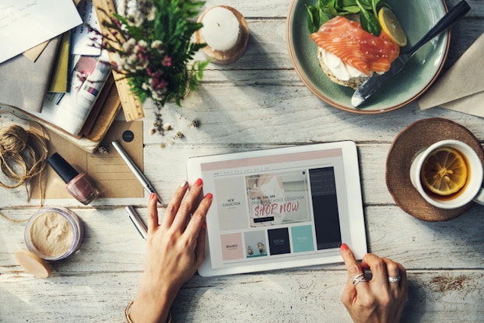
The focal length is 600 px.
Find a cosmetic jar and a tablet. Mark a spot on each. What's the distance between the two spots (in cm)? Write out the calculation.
Cosmetic jar: pixel (54, 233), depth ≈ 83.6 cm
Tablet: pixel (280, 208), depth ≈ 83.5 cm
Difference in the image plane ≈ 31.8 cm
Depth difference = 83.6 − 83.5 = 0.1 cm
Distance = √(difference in the image plane² + depth difference²) = √(31.8² + 0.1²) = 31.8 cm
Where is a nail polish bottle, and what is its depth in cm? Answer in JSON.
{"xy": [74, 180], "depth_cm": 81.4}
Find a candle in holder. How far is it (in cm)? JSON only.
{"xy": [222, 34], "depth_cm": 75.3}
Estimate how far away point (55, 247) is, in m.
0.83
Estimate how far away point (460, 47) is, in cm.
82.0
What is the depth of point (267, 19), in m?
0.82
